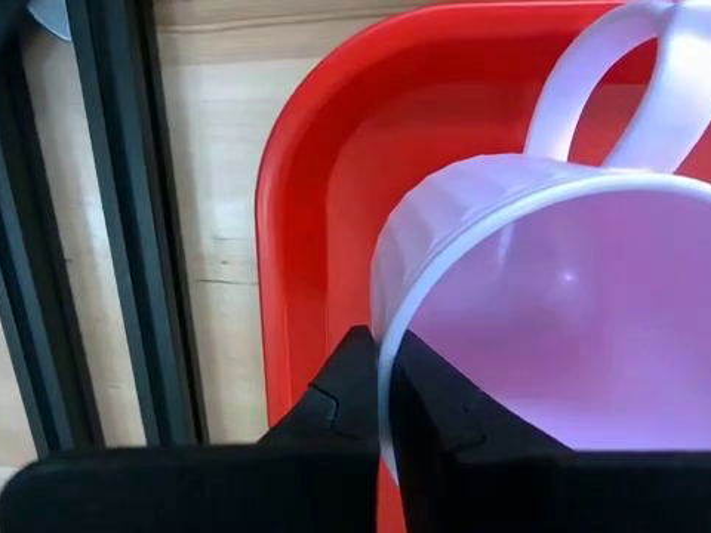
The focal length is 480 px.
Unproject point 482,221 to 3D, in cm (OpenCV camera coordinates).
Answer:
(2.1, -0.8, 8.1)

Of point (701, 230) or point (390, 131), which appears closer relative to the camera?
point (701, 230)

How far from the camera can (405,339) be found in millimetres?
99

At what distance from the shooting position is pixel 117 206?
0.579 ft

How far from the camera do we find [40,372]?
207 mm

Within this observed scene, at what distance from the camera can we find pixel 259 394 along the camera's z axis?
20.9 cm

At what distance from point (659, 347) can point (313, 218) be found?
116 mm

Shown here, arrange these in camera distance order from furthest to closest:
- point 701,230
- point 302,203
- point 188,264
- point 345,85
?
1. point 188,264
2. point 302,203
3. point 345,85
4. point 701,230

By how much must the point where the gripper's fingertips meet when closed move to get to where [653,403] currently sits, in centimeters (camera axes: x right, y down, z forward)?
(6.7, 1.4, 1.1)

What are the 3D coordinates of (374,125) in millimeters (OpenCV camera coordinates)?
(6, -51, 172)

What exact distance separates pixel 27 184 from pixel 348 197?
12.7cm

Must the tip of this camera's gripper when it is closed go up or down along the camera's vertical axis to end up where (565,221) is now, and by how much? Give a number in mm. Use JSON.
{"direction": "up", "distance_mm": 33}

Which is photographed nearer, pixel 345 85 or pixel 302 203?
pixel 345 85

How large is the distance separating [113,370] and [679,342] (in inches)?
8.36

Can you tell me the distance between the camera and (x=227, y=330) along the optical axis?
202mm

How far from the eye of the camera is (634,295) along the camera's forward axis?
5.03 inches

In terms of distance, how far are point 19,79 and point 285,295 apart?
0.128 meters

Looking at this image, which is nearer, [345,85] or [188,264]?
[345,85]

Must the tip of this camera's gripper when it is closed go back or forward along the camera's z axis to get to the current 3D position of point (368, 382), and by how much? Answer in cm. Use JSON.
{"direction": "back", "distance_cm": 3.2}

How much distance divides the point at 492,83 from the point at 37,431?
0.241 meters

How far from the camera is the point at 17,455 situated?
23.5 centimetres

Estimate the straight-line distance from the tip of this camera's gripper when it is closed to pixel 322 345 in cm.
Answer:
9.1

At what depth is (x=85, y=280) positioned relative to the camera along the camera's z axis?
0.200 m

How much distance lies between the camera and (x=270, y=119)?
0.573ft

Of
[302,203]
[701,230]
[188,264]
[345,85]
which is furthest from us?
[188,264]

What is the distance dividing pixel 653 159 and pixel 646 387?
0.189 ft

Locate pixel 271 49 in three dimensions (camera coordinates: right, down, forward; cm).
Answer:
(-2.9, -7.6, 16.7)
